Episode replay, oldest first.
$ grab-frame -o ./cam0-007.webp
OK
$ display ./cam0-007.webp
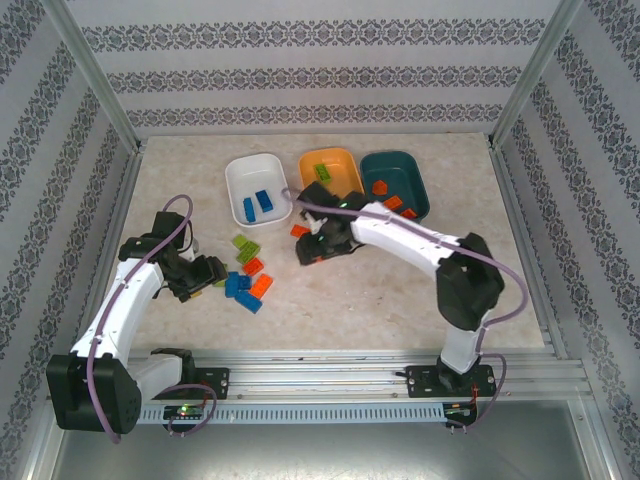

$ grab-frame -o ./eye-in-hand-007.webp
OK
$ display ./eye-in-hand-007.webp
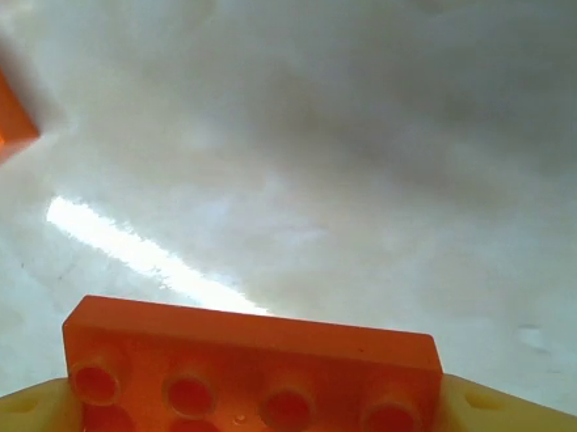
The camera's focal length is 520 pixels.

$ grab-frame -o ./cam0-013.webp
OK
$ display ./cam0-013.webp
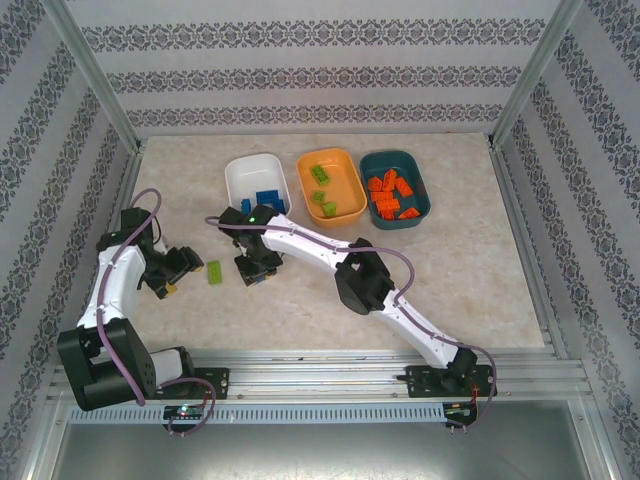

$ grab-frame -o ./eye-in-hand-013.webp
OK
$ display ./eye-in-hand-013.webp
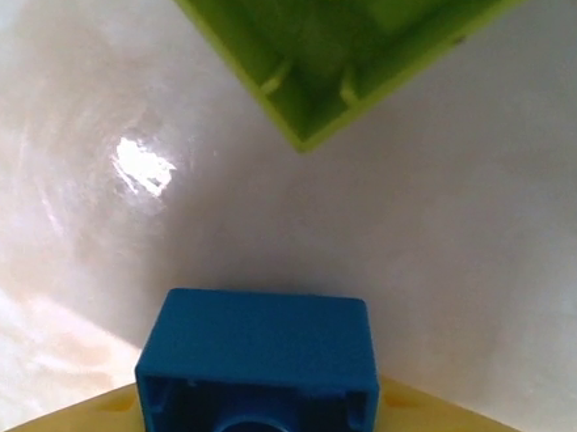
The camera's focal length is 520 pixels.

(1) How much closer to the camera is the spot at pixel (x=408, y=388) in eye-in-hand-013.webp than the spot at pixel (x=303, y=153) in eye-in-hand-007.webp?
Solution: 3.0 in
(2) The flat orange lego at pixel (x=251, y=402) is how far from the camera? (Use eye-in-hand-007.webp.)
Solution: 3.3 in
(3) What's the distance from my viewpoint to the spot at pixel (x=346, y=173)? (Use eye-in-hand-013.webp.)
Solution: 3.1 in
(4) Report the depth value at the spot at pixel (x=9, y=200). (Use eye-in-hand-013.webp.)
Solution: 3.5 in
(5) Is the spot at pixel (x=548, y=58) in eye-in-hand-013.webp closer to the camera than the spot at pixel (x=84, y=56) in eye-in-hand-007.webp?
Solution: yes
